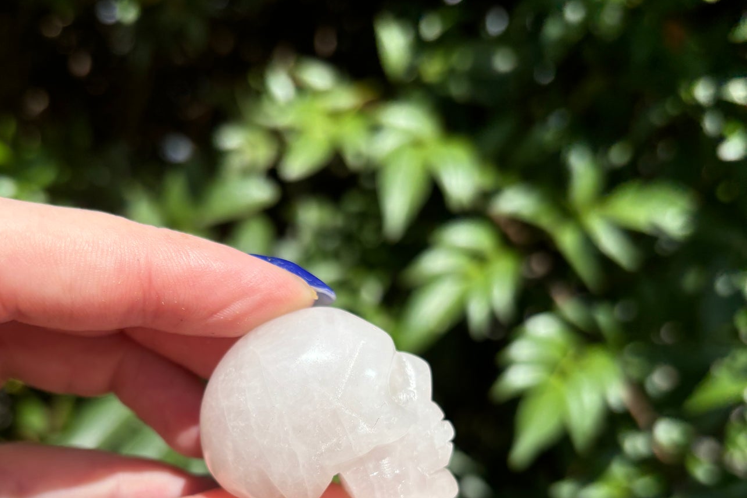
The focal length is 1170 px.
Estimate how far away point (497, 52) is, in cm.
22.6
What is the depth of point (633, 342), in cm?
23.1
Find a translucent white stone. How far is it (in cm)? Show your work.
Position in the image: (325, 415)
Edges: (206, 390), (450, 444)
Apparent size = √((450 - 206)² + (444 - 390)²) = 250 px
Real size ≈ 4.0 cm
Distance = focal length · real size / apparent size = 1170 · 4.0 / 250 = 18.7 cm
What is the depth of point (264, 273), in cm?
19.8
